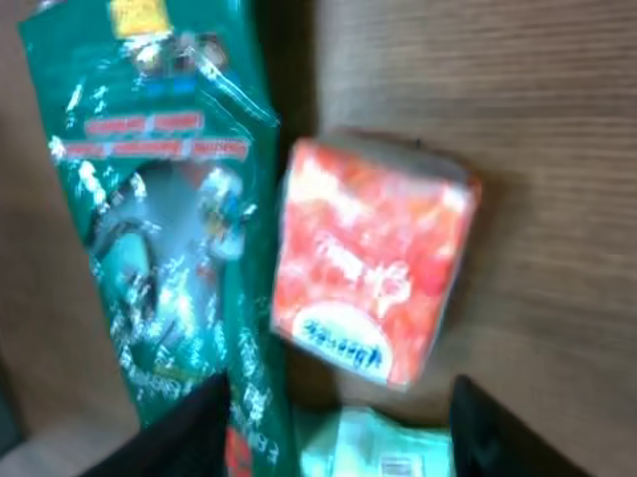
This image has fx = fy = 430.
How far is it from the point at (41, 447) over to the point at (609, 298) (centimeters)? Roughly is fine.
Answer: I get 48 cm.
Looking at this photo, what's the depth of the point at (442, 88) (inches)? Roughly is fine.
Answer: 5 in or so.
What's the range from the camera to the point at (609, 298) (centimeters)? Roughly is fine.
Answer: The camera is 12 cm from the point at (609, 298).
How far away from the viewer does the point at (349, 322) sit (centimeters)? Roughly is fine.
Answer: Estimated at 14 cm.
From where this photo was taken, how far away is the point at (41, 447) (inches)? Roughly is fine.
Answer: Maybe 16 in.
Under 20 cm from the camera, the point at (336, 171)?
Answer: Yes
